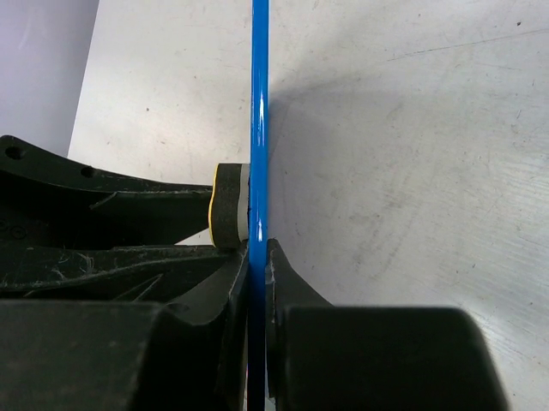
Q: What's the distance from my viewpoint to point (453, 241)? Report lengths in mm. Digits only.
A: 220
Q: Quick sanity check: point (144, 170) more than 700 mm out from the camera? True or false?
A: False.
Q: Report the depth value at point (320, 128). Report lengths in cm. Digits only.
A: 28.9
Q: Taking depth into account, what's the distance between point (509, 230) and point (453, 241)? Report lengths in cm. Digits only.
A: 3.2
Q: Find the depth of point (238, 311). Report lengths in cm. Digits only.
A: 9.4
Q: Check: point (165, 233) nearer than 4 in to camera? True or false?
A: False.
